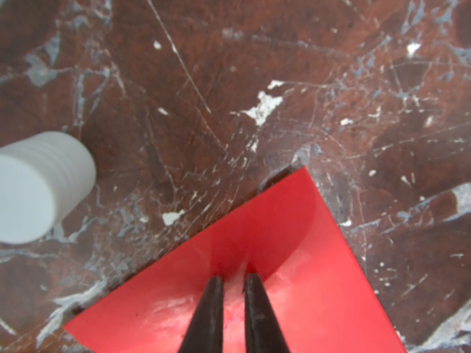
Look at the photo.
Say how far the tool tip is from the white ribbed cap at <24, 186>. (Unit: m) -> ~0.076 m.
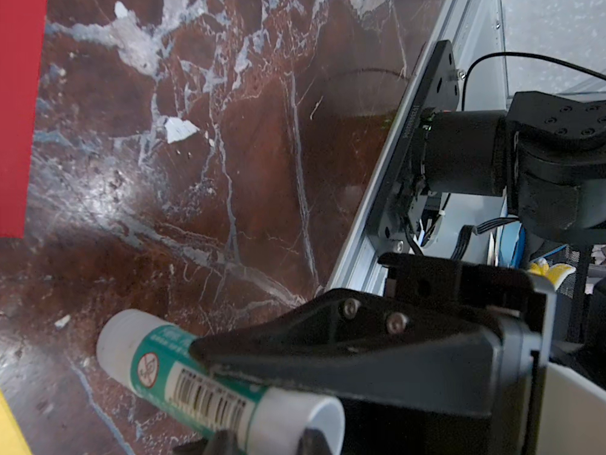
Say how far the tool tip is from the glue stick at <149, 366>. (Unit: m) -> ~0.049 m.
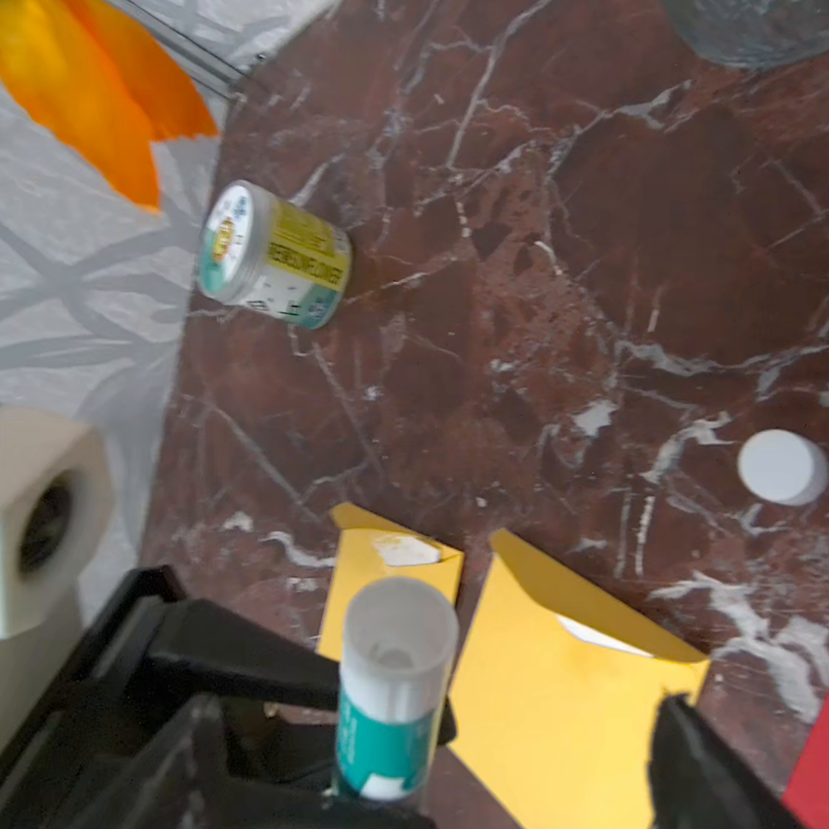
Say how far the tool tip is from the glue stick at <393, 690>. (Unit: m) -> ~0.020 m.
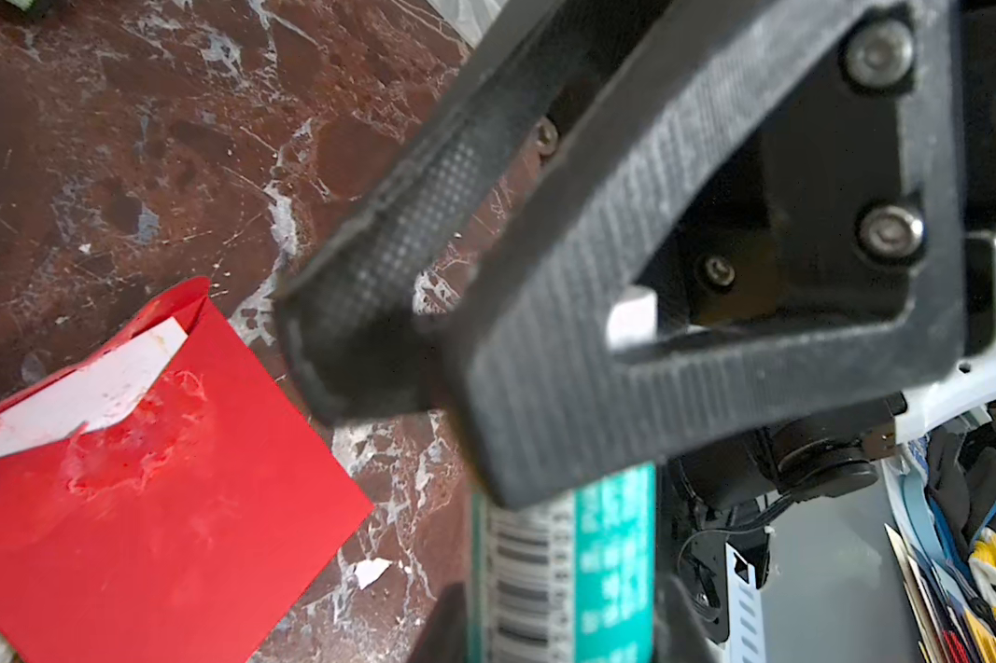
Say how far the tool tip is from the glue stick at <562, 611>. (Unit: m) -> ~0.036 m.
